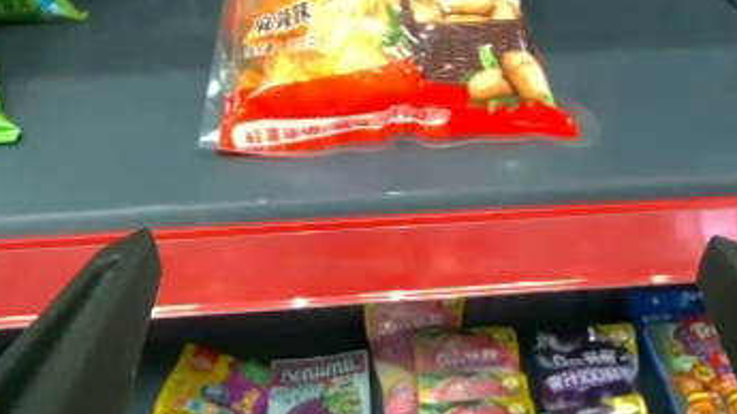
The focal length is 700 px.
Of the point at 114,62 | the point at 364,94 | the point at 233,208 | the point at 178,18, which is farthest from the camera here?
the point at 178,18

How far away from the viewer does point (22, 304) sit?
0.320 metres

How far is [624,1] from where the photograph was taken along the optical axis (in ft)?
1.658

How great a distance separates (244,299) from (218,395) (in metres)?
0.441

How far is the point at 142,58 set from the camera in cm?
44.4

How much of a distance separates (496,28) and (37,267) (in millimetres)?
240

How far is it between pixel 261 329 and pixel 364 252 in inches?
19.96

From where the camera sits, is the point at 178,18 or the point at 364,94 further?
the point at 178,18

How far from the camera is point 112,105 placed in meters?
0.399

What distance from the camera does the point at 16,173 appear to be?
0.348 meters

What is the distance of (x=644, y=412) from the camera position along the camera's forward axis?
691 mm

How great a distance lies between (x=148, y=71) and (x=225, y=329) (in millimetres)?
422

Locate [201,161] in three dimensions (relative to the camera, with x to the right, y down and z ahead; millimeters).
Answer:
(-82, -21, 351)

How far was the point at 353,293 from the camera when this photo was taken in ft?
1.055

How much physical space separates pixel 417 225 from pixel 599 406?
48.2cm

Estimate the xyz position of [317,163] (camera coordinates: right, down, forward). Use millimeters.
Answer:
(-25, -20, 347)

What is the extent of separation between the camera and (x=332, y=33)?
0.349 meters

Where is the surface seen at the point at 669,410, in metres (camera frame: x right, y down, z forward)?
(0.306, 0.208, 0.692)

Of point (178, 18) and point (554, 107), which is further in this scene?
point (178, 18)

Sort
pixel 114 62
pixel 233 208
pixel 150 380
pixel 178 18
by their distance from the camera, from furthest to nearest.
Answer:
pixel 150 380
pixel 178 18
pixel 114 62
pixel 233 208

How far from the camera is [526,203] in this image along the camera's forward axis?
1.063 feet

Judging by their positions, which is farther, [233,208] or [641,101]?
[641,101]

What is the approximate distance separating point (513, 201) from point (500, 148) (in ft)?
0.131
